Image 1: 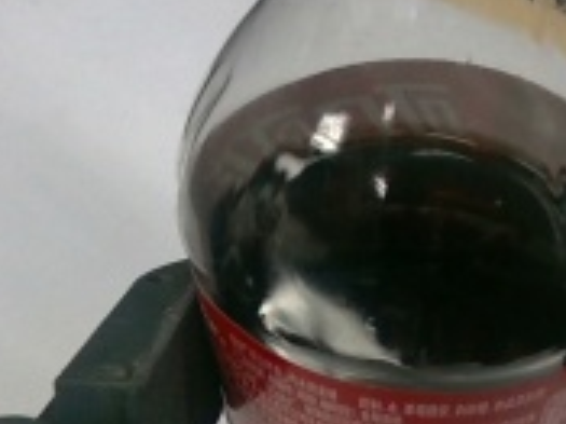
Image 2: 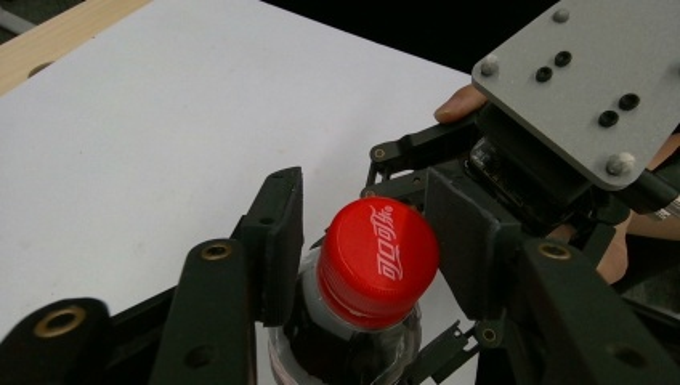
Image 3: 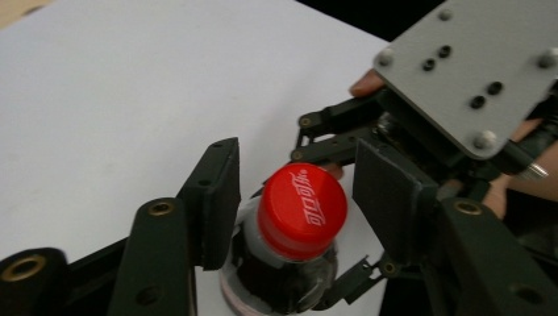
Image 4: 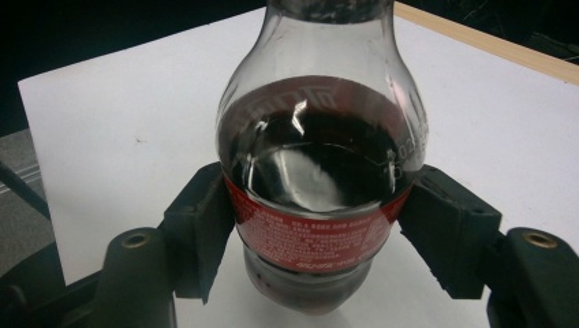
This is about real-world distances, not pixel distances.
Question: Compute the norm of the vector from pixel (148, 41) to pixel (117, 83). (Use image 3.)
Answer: About 7.5 cm

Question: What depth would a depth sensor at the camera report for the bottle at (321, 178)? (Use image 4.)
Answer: About 6.9 cm

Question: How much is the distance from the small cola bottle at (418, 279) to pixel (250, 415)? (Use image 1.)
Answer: About 3.0 cm

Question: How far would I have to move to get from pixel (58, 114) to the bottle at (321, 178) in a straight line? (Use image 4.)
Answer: About 35.8 cm

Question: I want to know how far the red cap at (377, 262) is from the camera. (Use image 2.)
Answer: About 8.5 cm

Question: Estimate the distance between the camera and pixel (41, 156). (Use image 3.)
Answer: About 25.5 cm

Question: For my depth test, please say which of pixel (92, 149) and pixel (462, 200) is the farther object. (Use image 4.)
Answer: Pixel (92, 149)

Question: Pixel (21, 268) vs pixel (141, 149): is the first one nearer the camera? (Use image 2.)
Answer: Yes

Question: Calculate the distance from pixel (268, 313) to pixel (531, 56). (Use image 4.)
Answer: About 41.5 cm

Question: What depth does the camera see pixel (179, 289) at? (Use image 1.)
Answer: About 9.1 cm

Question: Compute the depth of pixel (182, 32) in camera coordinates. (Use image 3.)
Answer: About 36.8 cm

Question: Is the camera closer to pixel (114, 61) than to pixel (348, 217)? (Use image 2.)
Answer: No

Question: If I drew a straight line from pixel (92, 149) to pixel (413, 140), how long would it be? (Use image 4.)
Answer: About 29.4 cm

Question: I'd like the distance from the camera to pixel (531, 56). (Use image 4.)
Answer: About 35.4 cm

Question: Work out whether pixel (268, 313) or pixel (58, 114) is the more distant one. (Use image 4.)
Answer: Pixel (58, 114)

